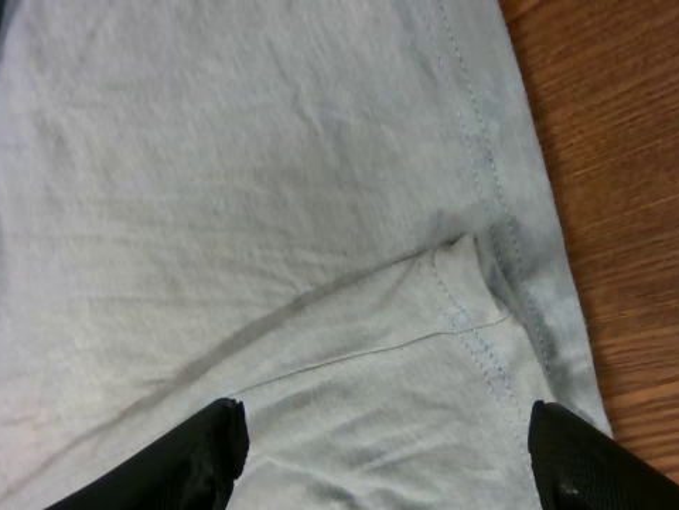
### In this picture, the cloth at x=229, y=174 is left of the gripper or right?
Left

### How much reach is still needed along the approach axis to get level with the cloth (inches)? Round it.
4 in

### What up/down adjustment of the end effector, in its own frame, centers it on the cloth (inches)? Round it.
Up 1 in

